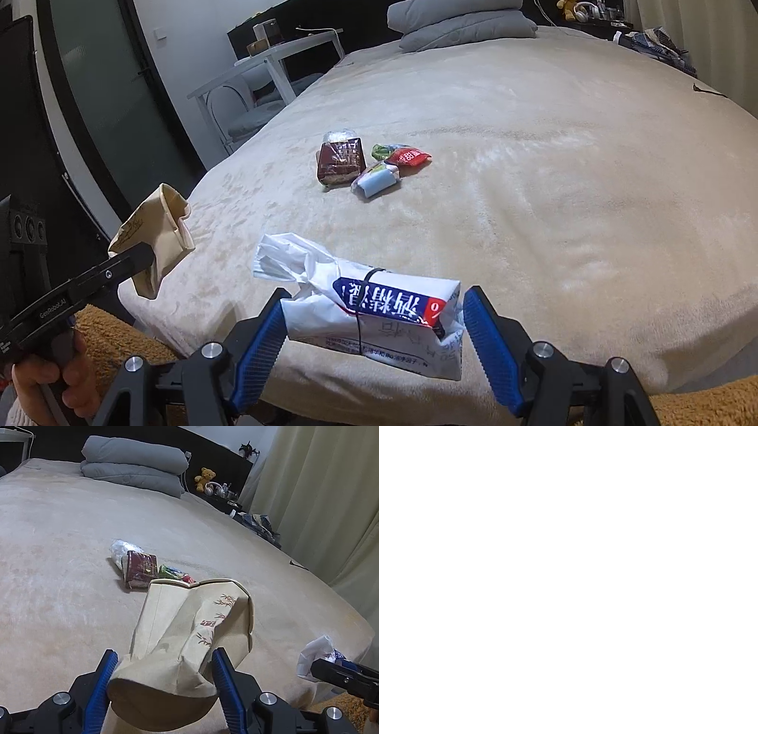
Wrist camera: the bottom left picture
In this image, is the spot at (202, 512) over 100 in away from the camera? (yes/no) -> no
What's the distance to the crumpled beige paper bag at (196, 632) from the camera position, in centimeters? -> 10.3 cm
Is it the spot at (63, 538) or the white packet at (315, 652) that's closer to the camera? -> the white packet at (315, 652)
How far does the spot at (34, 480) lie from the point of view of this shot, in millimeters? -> 755 mm
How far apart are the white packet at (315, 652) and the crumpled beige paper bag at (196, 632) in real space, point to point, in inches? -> 6.4 in
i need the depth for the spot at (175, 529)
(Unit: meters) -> 0.697 m
